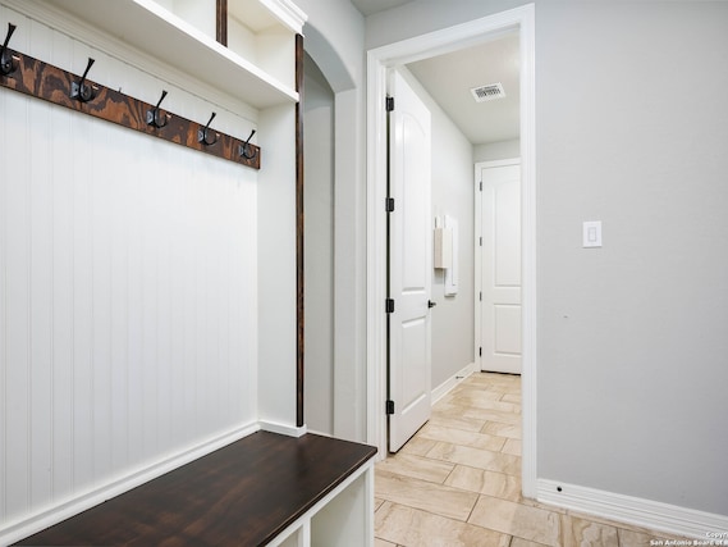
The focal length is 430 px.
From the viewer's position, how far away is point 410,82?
326cm

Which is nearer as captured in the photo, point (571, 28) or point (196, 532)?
point (196, 532)

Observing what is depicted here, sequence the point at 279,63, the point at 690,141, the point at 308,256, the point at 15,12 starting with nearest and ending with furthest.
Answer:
the point at 15,12
the point at 279,63
the point at 690,141
the point at 308,256

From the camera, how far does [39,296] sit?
94cm

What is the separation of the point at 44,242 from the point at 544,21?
220 cm

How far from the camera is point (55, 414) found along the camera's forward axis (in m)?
0.97

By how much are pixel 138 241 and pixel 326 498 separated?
848 mm

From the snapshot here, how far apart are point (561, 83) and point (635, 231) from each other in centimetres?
74

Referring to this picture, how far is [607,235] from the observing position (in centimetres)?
193

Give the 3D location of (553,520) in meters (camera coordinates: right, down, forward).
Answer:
(0.81, 1.06, 1.89)

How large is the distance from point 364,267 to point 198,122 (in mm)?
1292

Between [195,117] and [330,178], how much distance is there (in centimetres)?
122

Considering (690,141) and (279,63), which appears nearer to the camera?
(279,63)

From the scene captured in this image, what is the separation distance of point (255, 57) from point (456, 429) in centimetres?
262

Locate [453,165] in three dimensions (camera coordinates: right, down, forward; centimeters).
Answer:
(89, -107, 437)

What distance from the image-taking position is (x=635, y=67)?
74.2 inches

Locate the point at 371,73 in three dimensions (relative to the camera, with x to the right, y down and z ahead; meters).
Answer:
(0.04, -1.13, 2.46)

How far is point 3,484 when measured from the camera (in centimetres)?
88

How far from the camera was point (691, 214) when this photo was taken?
180 centimetres

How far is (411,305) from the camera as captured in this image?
9.05 feet

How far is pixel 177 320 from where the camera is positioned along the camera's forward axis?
49.3 inches

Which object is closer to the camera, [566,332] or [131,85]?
[131,85]

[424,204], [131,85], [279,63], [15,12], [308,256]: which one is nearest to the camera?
[15,12]
